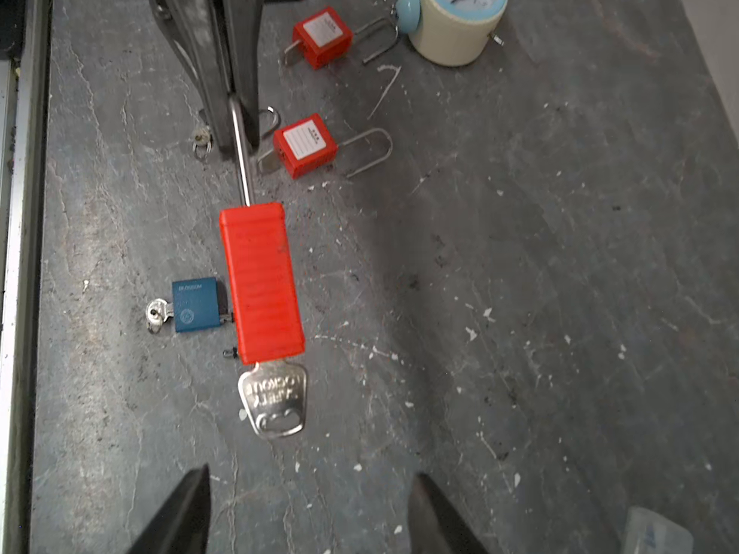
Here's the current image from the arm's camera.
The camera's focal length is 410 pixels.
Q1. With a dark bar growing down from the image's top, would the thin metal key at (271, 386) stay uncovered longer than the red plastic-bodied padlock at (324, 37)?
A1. yes

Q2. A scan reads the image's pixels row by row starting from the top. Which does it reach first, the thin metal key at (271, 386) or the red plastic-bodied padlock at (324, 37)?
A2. the red plastic-bodied padlock

